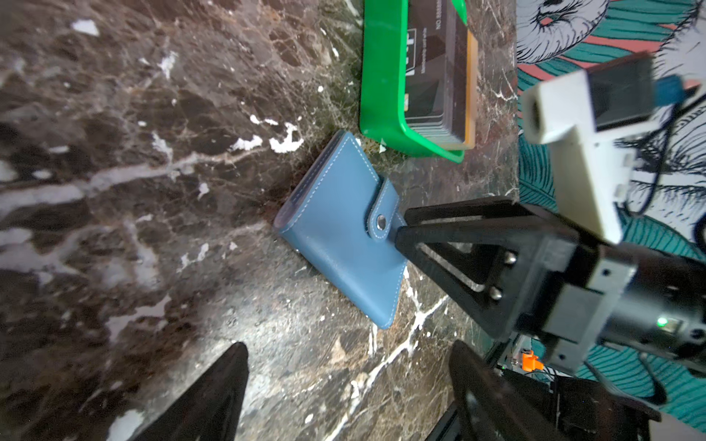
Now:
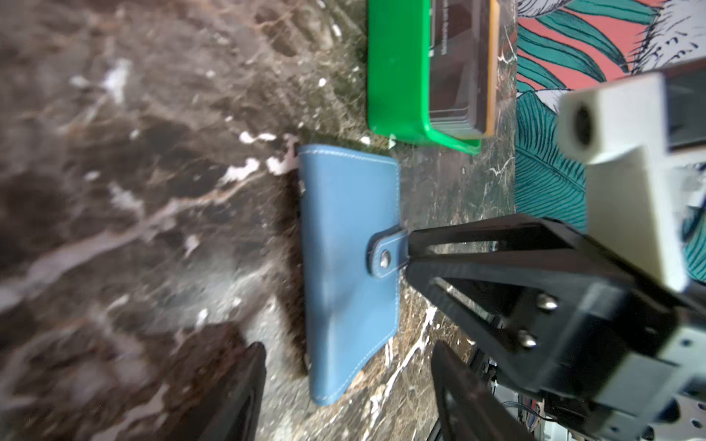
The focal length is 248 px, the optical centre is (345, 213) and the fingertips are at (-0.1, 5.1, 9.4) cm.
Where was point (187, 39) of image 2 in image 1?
[218, 44]
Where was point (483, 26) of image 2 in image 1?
[459, 54]
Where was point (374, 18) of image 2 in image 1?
[367, 46]
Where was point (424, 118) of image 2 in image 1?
[400, 117]
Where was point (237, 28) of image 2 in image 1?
[255, 41]
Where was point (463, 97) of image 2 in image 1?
[439, 106]
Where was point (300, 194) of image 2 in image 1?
[294, 172]
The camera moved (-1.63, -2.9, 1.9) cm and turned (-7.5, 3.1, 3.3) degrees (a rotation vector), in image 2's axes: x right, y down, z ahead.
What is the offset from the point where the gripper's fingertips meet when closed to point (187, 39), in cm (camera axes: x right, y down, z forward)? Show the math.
Match in image 1: (218, 44)
Lens distortion: small, but non-square pixels can throw off triangulation
Depth by eye ~ 7.9 cm
Right of the camera ~ -5.1 cm
Down from the camera ~ -5.2 cm
From the fingertips = (right, down, depth) - fingertips = (-5.1, -5.2, 7.9) - (-0.1, 5.1, 9.4) = (-5.0, -10.3, -1.5) cm
Between the fingers? no
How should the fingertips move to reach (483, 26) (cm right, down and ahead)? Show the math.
Match in image 1: (459, 54)
Lens distortion: small
Without the rotation = (459, 54) rotated by (7.5, -3.1, -3.3) degrees = (443, 2)
Shift in x = 443 - 483 = -40 px
Pixels from centre = 443 - 345 = 98 px
Depth = (focal length * move right - pixels from centre * move ahead) / shift = (248 * (-1.63) - 98 * 1.9) / (-40) = (-404.24 - 186.2) / (-40) = -590.44 / (-40) = 14.8 cm
Right of the camera ~ 8.3 cm
Down from the camera ~ -10.4 cm
From the fingertips = (right, down, depth) - fingertips = (8.3, -10.4, 14.8) - (-0.1, 5.1, 9.4) = (8.4, -15.5, 5.4) cm
Between the fingers? no
